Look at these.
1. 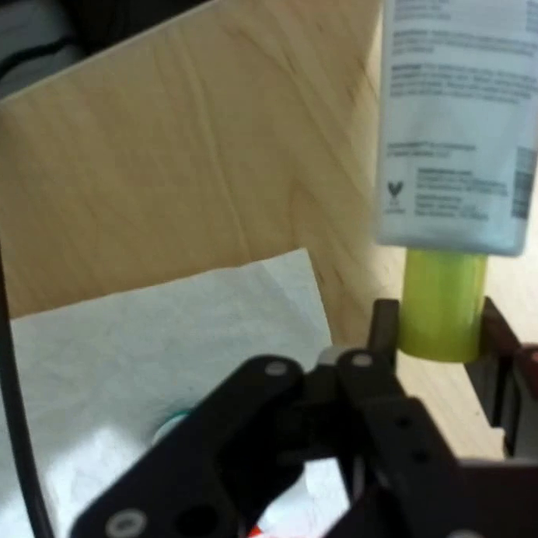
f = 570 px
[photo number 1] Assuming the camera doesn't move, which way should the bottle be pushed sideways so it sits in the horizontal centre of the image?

left

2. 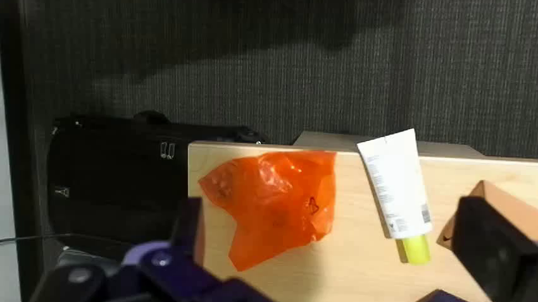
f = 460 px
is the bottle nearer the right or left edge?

right

